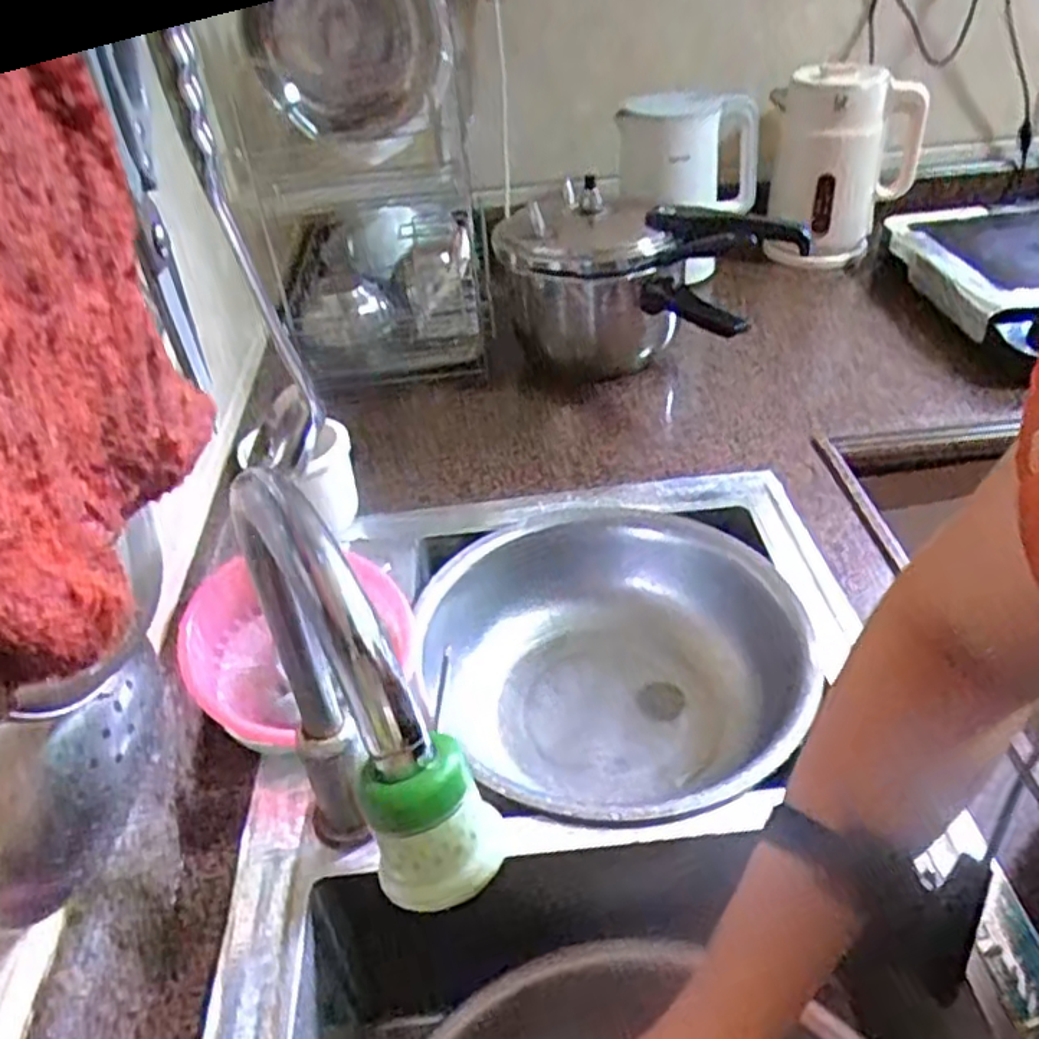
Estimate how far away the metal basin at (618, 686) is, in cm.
78.0
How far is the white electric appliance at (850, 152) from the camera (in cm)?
130.8
